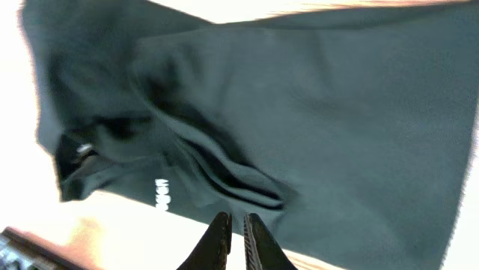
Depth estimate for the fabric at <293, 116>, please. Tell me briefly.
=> Its depth is about 0.182 m.
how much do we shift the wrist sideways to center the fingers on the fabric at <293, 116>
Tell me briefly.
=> Close to 0.042 m to the right.
